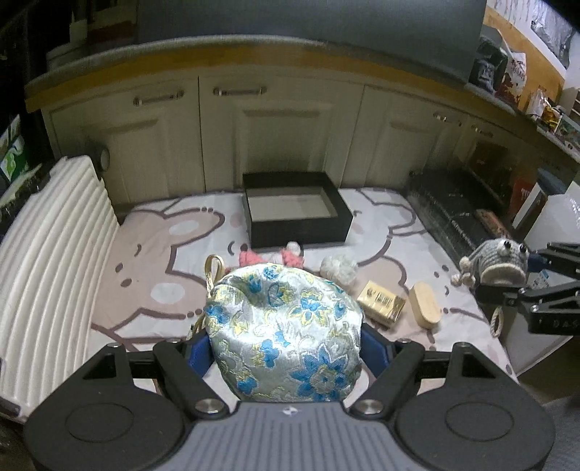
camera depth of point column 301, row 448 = 4.4 cm
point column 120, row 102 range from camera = 39.5 cm
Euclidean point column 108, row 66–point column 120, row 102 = 9.3 cm
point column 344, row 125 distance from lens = 55.2 cm
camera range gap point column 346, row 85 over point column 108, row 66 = 16.3 cm
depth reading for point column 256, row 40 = 35.1 cm
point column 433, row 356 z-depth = 8.1 cm
